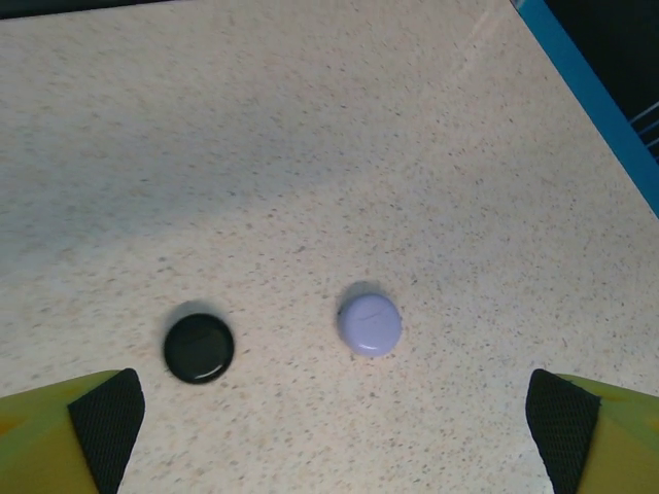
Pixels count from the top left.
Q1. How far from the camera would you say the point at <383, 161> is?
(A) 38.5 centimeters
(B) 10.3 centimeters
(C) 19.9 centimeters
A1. (A) 38.5 centimeters

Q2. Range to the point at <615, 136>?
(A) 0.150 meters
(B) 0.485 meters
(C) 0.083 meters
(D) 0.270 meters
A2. (B) 0.485 meters

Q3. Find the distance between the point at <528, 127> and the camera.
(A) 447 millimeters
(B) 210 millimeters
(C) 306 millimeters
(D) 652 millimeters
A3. (A) 447 millimeters

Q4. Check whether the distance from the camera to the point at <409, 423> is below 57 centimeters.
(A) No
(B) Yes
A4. (B) Yes

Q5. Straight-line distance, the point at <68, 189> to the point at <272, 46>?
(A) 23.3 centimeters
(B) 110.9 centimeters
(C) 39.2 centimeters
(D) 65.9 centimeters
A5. (A) 23.3 centimeters

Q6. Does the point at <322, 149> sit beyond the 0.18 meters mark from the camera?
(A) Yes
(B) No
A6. (A) Yes

